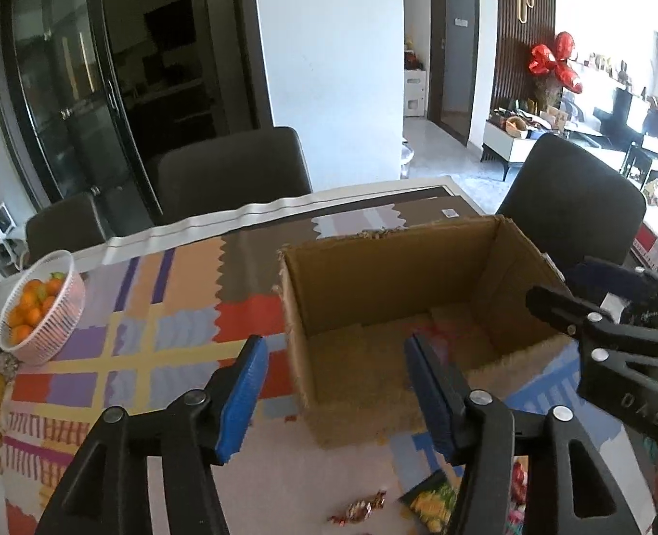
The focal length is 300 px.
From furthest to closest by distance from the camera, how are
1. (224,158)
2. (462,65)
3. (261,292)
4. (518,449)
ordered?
(462,65)
(224,158)
(261,292)
(518,449)

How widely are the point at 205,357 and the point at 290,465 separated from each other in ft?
0.582

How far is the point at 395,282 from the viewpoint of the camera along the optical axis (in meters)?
0.307

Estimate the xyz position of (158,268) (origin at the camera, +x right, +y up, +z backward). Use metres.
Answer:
(-0.312, -0.002, -0.478)

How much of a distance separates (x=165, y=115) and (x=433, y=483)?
3482 millimetres

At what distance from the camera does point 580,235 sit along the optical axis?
52.1cm

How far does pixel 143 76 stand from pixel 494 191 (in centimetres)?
372.5

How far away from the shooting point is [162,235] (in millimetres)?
551

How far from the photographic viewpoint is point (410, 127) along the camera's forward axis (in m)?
2.902

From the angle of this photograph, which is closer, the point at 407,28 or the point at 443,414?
the point at 443,414

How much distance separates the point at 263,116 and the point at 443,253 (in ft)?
3.699

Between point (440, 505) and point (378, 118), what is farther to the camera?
point (378, 118)

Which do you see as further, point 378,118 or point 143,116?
point 143,116

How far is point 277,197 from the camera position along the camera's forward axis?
0.682 m

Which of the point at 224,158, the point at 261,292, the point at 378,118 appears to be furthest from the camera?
the point at 378,118

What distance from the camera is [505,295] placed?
289 millimetres

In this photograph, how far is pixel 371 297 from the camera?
1.041 ft

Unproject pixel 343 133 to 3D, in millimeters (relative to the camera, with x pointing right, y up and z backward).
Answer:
(64, 612, -1257)

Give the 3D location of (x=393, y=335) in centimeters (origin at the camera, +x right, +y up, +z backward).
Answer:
(7.7, -8.2, -34.4)

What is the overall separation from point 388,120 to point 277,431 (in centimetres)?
133.8

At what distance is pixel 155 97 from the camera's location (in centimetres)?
239.0

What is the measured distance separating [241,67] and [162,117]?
2.164m

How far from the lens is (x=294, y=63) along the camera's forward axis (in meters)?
0.992
